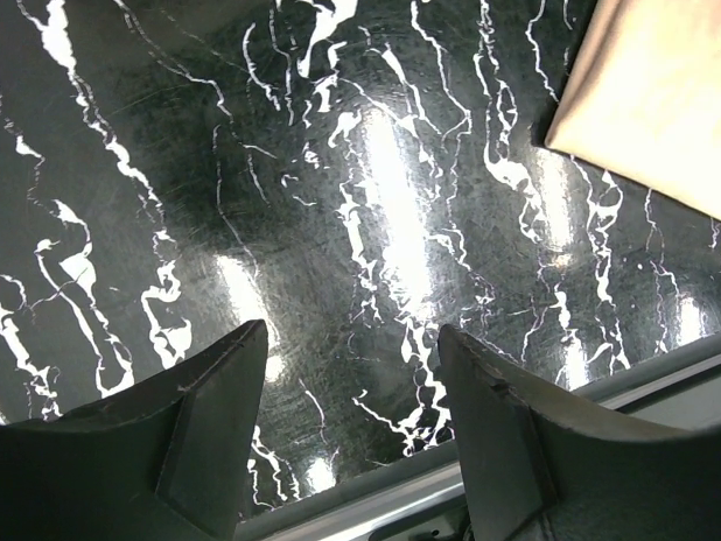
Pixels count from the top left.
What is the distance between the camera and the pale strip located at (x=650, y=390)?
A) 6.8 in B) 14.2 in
B) 14.2 in
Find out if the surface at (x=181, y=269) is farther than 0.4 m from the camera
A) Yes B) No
B) No
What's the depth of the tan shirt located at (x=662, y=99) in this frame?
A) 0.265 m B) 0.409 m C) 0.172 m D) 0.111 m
A) 0.265 m
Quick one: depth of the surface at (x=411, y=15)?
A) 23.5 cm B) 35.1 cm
A) 23.5 cm
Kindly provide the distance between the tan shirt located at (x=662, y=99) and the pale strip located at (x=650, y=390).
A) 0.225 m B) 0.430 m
A) 0.225 m
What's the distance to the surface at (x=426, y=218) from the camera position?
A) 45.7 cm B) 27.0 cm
B) 27.0 cm
